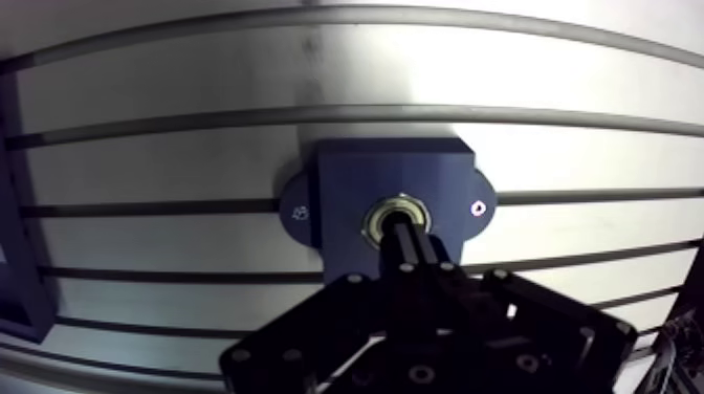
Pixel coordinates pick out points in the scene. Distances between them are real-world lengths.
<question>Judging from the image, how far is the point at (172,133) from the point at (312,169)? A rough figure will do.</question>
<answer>8cm.</answer>
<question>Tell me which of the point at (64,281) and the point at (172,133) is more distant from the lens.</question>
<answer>The point at (64,281).</answer>
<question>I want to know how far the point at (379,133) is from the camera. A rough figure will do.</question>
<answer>20cm.</answer>
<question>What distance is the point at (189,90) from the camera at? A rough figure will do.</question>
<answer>19cm.</answer>
